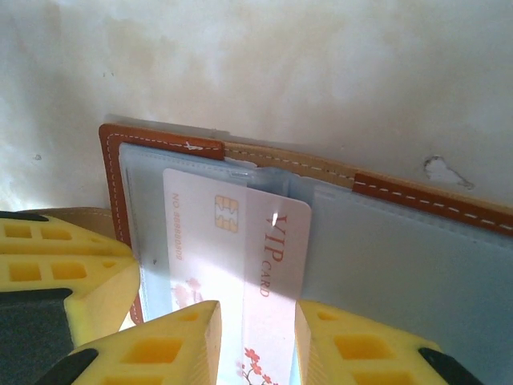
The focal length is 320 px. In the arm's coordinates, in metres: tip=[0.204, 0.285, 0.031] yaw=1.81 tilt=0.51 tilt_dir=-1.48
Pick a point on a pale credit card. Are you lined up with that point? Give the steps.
Pale credit card: at (268, 241)
Where the gripper would land: (277, 289)
Gap right in the image ~ -0.004 m
Gap up in the image ~ 0.016 m
Image right, in the arm's axes = (cos(yaw), sin(yaw)) = (cos(1.81), sin(1.81)) = (-0.237, 0.972)
Image up, in the arm's axes = (-sin(yaw), cos(yaw)) = (-0.972, -0.237)
Move = gap right * image right + gap up * image up = -0.004 * (-0.237, 0.972) + 0.016 * (-0.972, -0.237) = (-0.015, -0.008) m
Target = tip + move = (0.204, 0.285) + (-0.015, -0.008) = (0.189, 0.277) m
Distance to move = sqrt((-0.015)**2 + (-0.008)**2) = 0.017 m
Lined up (within 0.02 m)? 0.017 < 0.02, so yes
